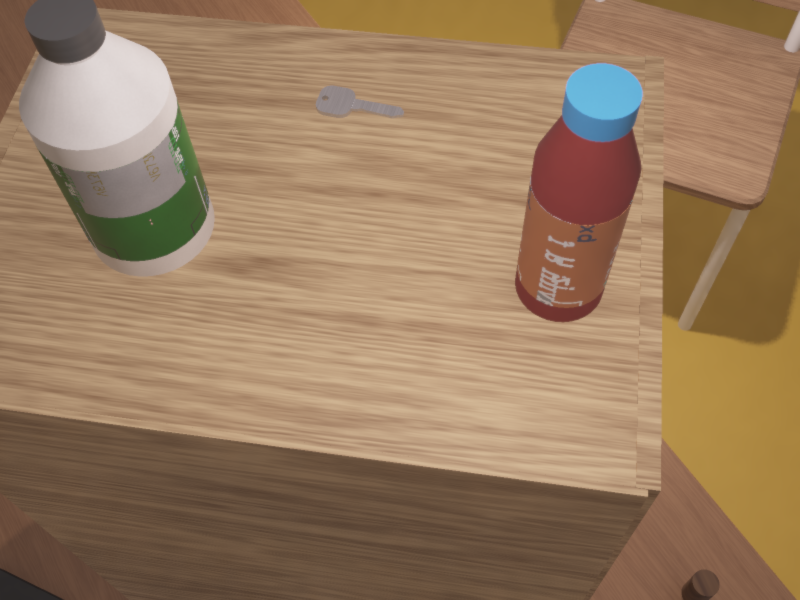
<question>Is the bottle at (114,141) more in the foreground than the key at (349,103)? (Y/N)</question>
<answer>Y.</answer>
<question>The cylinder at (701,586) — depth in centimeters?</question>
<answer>90.5</answer>
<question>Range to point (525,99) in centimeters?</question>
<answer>55.6</answer>
